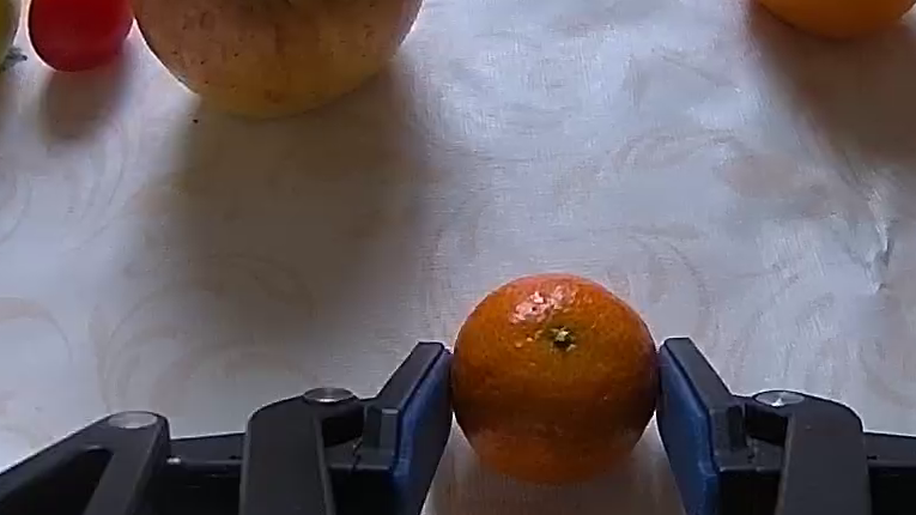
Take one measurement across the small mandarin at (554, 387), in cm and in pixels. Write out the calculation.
Physical size ≈ 3.5 cm
Endpoints: (554, 274), (554, 485)
Size in pixels = 485 − 274 = 211 px
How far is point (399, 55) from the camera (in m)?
0.225
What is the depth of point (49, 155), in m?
0.201
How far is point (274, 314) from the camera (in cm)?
17.6
